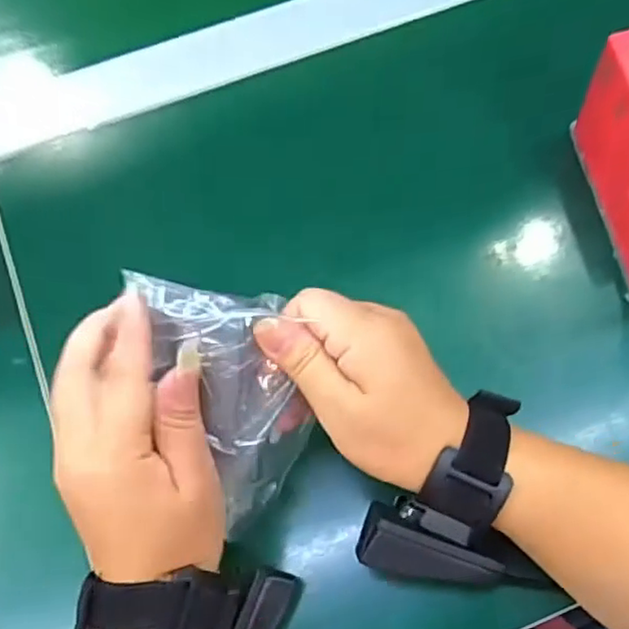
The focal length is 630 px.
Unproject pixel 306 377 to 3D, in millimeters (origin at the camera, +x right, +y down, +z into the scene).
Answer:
(-2, 29, 268)

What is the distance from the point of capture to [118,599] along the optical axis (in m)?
0.258

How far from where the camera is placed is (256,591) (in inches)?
11.64

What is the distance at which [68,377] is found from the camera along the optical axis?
27.3cm

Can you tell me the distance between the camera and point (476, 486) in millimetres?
252

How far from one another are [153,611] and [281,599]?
73mm

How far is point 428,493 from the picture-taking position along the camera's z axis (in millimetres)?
260

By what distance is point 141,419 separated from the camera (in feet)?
0.850

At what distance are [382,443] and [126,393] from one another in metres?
0.104

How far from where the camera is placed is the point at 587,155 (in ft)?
1.325

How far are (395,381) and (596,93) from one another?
24.6cm

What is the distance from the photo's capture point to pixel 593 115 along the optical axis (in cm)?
39.3

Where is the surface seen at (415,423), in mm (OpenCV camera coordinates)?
(43, 46, 254)

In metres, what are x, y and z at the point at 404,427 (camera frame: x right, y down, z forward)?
(0.038, 0.048, 0.255)

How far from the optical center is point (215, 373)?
27.8 cm

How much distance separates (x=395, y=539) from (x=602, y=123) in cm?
27.5

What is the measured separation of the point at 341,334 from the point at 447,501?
0.085m
